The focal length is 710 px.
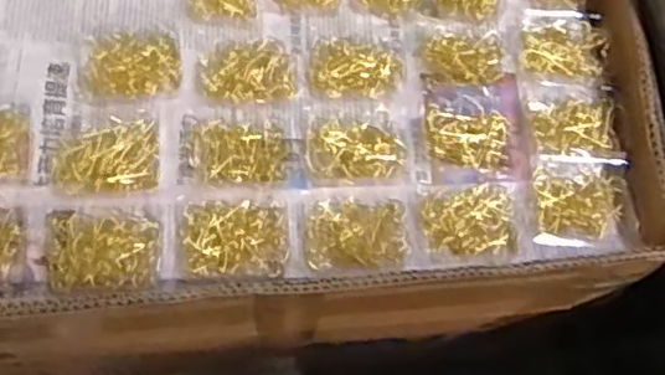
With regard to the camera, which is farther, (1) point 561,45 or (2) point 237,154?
(1) point 561,45

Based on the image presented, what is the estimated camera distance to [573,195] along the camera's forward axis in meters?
0.514

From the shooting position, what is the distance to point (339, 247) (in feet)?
1.576

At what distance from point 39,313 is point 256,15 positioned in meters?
0.270

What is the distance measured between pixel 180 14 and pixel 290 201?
0.597 ft

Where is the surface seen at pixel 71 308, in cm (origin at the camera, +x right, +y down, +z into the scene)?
(-15.4, 7.2, 42.0)

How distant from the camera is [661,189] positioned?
1.617ft

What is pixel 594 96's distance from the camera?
1.819 ft

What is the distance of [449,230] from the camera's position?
0.495 meters

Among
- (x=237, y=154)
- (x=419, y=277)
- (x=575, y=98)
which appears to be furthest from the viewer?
(x=575, y=98)

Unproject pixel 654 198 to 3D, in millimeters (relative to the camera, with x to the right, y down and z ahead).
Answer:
(225, 7, 496)

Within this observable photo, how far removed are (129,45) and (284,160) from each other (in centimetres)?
14.2

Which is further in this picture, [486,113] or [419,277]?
[486,113]

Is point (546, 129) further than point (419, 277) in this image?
Yes

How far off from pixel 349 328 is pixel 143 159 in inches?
10.05

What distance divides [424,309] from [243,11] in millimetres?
292

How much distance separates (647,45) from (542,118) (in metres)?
0.091

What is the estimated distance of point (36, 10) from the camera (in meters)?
0.531

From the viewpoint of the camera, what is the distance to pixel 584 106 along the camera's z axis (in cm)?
54.2

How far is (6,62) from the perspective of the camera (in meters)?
0.509

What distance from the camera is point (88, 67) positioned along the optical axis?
514mm

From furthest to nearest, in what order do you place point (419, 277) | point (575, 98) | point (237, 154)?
point (575, 98) > point (237, 154) > point (419, 277)

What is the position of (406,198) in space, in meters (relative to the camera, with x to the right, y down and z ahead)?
(0.053, 0.008, 0.505)
